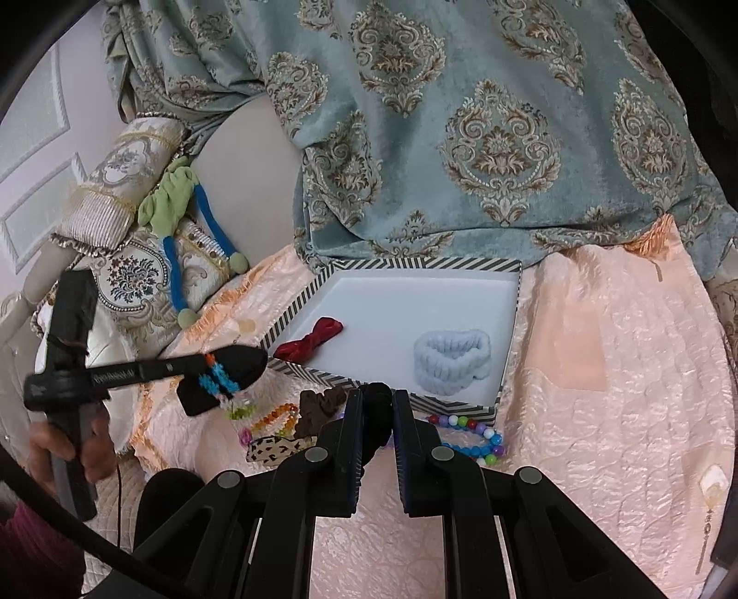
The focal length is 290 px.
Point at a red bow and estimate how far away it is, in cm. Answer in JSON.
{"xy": [313, 343], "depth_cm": 38.3}
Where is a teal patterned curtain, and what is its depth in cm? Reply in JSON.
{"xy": [461, 138], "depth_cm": 39.1}
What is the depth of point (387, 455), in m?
0.244
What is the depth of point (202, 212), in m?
0.800
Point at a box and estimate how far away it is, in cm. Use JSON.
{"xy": [431, 307], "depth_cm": 38.0}
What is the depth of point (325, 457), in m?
0.076
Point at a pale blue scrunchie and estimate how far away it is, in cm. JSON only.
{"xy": [449, 364], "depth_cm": 24.6}
